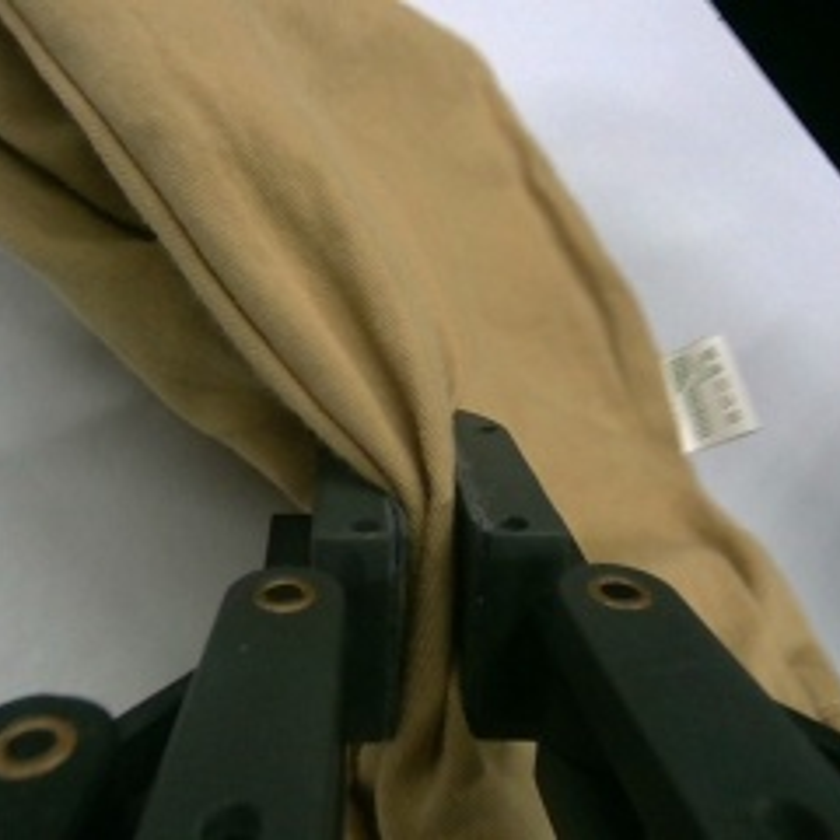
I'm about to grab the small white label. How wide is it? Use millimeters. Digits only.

16

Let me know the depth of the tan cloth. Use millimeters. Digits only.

85

